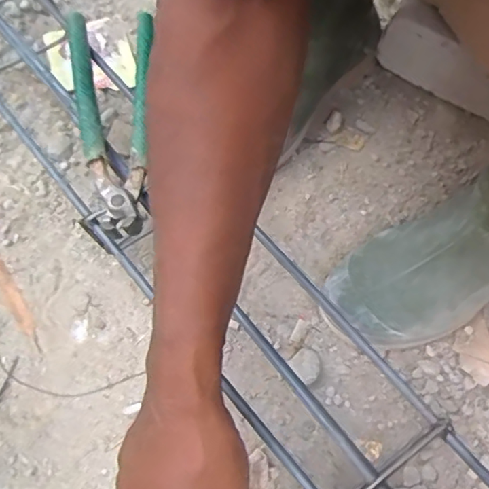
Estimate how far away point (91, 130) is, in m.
0.45
